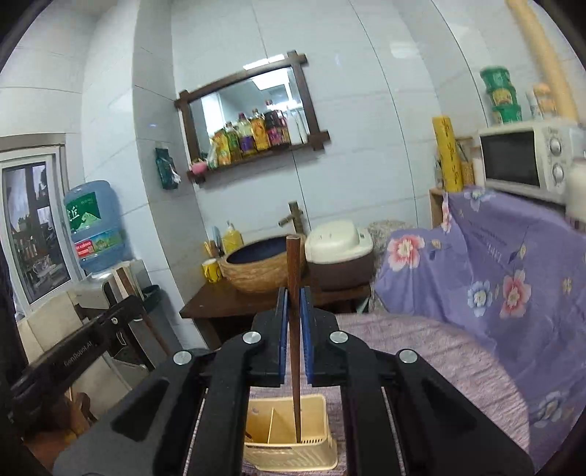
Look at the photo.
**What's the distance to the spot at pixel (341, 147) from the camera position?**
About 41.8 inches.

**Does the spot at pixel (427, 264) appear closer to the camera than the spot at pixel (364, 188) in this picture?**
Yes.

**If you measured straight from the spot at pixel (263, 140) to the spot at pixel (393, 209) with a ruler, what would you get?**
About 29.9 inches.

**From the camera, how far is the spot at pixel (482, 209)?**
About 24.5 inches.

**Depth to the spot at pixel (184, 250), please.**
About 39.9 inches.

